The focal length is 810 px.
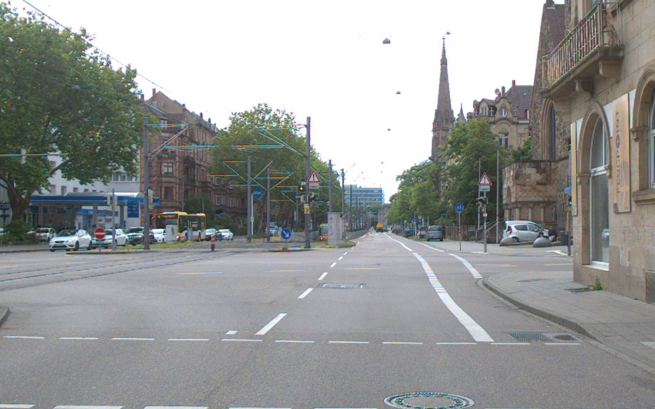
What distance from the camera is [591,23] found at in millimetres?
16504

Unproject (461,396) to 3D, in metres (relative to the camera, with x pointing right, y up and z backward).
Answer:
(1.17, -1.60, -7.01)

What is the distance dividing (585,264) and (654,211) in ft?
16.4

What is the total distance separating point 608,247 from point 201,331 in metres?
9.75

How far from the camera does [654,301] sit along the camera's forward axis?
14059mm

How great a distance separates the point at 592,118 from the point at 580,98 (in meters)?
0.85

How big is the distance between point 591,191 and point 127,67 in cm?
6791

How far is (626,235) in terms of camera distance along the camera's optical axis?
1563cm

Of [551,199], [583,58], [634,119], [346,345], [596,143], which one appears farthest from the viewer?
[551,199]

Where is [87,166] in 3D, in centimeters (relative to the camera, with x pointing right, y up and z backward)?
(-2157, 326, -7544)

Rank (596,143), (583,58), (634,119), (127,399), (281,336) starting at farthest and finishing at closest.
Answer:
(596,143) → (583,58) → (634,119) → (281,336) → (127,399)

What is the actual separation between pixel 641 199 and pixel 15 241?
64.0m

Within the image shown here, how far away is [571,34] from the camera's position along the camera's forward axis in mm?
18326

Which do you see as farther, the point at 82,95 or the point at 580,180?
the point at 82,95

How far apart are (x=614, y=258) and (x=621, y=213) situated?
0.99 meters

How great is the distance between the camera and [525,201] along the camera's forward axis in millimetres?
69402

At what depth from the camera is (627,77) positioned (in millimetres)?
15484

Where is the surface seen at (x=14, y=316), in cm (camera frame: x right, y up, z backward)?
(-502, -172, -1354)

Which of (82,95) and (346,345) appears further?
(82,95)

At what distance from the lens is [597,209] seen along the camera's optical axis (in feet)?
62.7

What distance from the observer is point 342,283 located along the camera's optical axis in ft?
72.3

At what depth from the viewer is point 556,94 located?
2044 centimetres

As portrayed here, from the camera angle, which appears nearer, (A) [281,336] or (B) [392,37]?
(A) [281,336]
